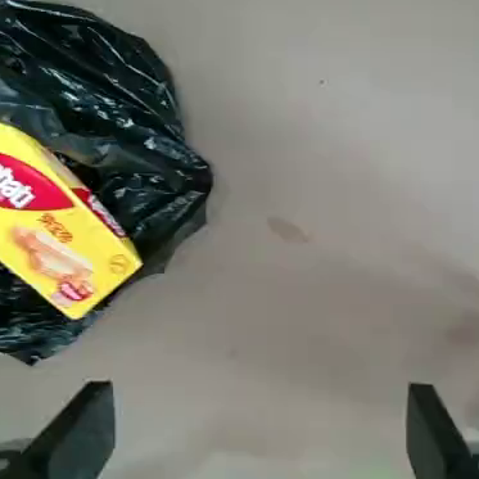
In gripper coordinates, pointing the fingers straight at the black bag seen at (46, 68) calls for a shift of 22 centimeters to the left and 16 centimeters up.
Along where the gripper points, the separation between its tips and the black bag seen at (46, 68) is 32 centimeters.
